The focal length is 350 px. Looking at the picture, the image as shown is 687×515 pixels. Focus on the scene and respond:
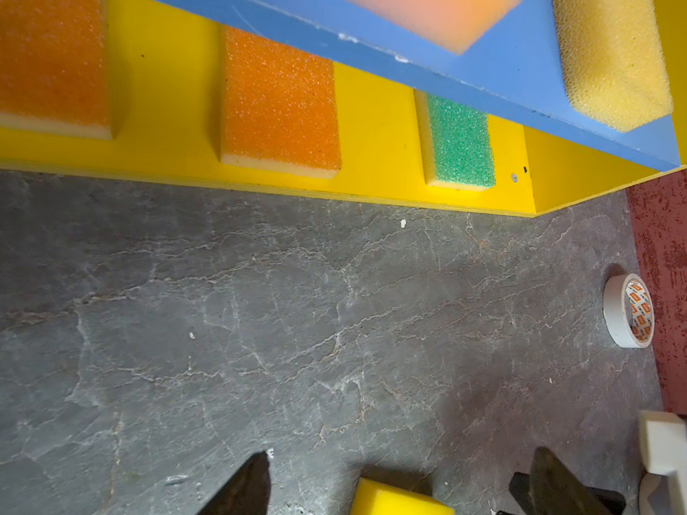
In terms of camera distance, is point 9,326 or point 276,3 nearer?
point 276,3

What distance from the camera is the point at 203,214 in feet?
0.754

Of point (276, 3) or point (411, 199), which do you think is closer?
point (276, 3)

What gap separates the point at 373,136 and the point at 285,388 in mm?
183

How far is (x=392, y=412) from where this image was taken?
0.260 meters

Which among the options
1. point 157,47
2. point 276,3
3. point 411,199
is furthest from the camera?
point 411,199

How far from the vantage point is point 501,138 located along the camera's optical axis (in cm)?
35.4

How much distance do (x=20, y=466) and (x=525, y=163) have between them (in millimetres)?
431

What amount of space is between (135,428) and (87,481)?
0.026 meters

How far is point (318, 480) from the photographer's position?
9.08 inches

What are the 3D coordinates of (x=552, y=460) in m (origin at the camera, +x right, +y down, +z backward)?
(0.050, 0.046, -0.077)

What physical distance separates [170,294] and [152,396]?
51mm

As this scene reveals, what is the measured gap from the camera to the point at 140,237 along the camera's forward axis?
214 mm

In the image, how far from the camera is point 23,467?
0.588 ft

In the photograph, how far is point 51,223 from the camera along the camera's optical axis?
0.656ft

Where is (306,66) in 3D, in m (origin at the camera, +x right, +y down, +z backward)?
(-0.022, -0.115, -0.240)

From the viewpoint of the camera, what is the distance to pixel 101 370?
0.645ft

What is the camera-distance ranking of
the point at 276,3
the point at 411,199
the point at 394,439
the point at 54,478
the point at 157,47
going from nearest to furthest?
the point at 276,3 < the point at 54,478 < the point at 157,47 < the point at 394,439 < the point at 411,199

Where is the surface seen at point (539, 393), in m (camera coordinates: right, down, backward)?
(0.202, 0.131, -0.333)

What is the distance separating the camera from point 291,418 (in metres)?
0.230

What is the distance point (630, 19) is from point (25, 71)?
28.9cm

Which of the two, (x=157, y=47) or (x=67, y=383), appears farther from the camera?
(x=157, y=47)

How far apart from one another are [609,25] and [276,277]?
22.8 cm
